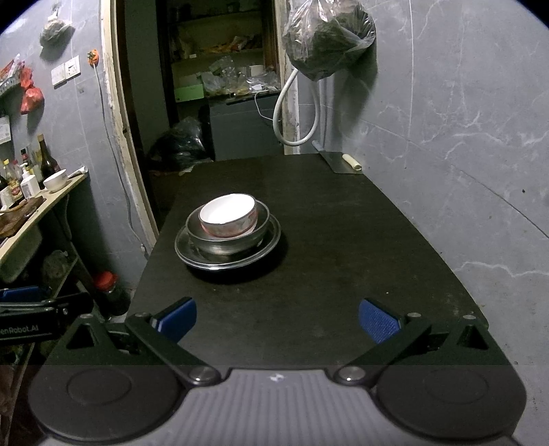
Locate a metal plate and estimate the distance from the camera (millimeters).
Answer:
(267, 242), 366 millimeters

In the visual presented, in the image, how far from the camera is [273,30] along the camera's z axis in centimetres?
154.4

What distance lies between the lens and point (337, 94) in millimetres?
719

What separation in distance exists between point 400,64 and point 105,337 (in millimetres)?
546

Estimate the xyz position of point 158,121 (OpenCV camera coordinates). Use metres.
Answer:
(-1.002, -0.968, 1.797)

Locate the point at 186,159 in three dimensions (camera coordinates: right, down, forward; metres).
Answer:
(-0.697, -0.590, 1.773)

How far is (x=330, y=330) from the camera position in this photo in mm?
270

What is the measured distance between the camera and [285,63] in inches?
32.52

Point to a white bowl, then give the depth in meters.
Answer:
[228,220], 0.342 meters

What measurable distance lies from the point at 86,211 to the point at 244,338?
120.7 cm

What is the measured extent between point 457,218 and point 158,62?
2.291 metres

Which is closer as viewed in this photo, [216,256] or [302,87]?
[216,256]

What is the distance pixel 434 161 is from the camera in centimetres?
34.8

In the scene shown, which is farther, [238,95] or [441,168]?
[238,95]

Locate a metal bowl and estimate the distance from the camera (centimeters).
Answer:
(226, 240), 33.7 centimeters

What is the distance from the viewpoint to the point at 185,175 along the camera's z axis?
1.820 metres

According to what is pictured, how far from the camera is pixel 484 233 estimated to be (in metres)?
0.259

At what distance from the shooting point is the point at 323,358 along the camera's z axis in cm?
24.3

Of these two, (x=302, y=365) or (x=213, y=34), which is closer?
(x=302, y=365)

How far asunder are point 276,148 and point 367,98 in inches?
34.90

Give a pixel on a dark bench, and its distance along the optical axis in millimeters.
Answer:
[343, 261], 365 millimeters
